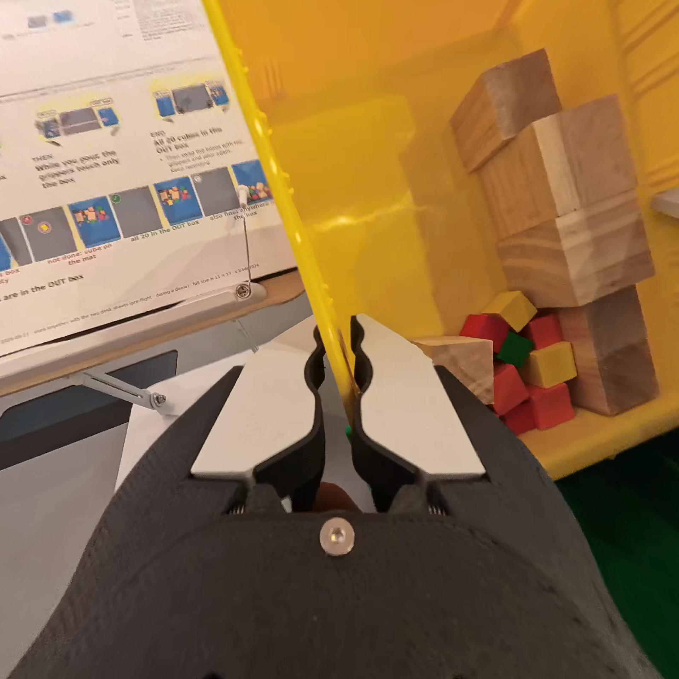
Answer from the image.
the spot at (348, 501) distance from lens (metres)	0.245
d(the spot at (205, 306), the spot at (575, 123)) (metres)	0.249
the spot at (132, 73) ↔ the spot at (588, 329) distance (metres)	0.389
